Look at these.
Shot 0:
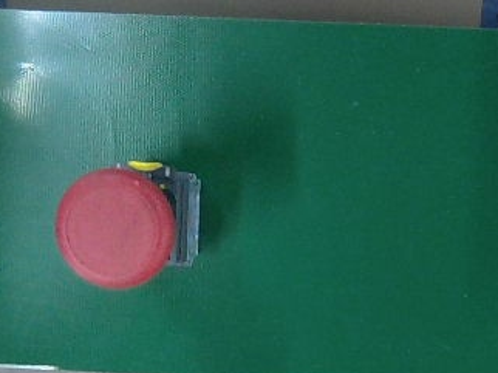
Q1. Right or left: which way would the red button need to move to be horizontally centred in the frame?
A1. right

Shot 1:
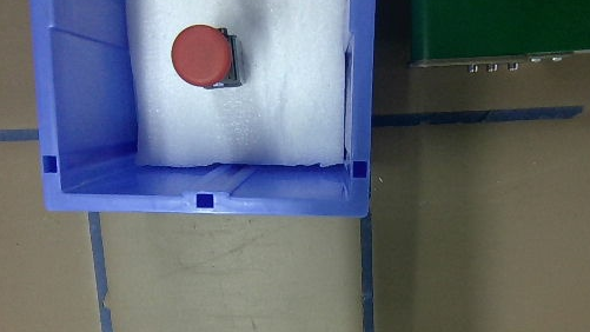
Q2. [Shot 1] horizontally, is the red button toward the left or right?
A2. left

